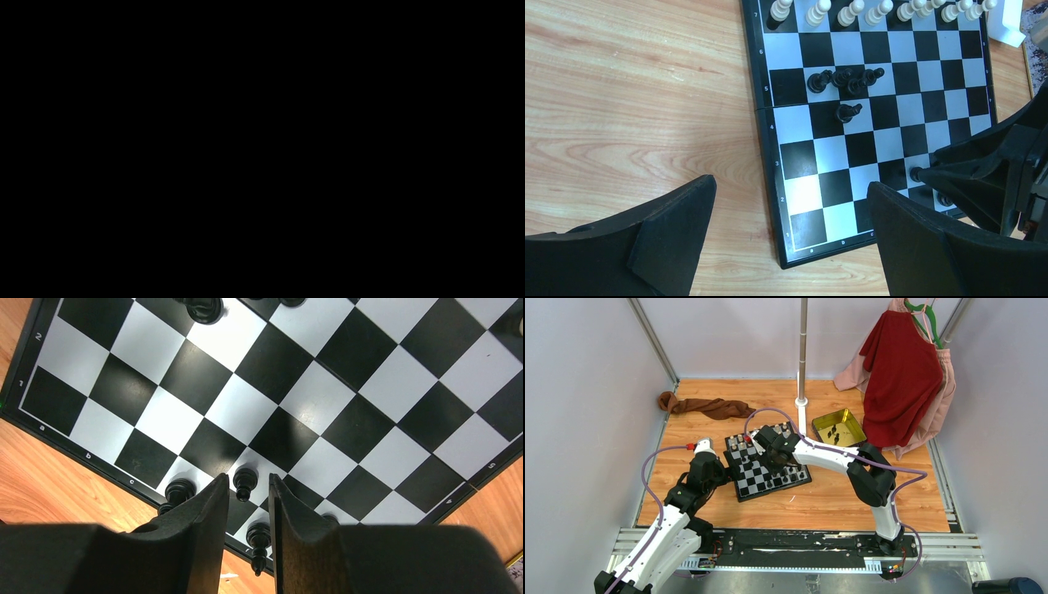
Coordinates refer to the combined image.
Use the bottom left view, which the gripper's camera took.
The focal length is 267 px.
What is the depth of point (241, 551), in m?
0.195
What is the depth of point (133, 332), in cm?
14.3
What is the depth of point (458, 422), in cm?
15.5
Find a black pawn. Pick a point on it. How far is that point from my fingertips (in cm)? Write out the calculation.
Where the fingertips would meet: pixel (248, 479), depth: about 14.9 cm
Black pawn: pixel (245, 482), depth: about 16.9 cm
Ahead = object depth - fingertip depth = 16.9 - 14.9 = 2.0 cm
Right of the fingertips: about -0.3 cm
Down from the fingertips: about 0.5 cm
Total distance = sqrt(ahead^2 + right^2 + down^2) = sqrt(2.0^2 + (-0.3)^2 + 0.5^2) = 2.1 cm
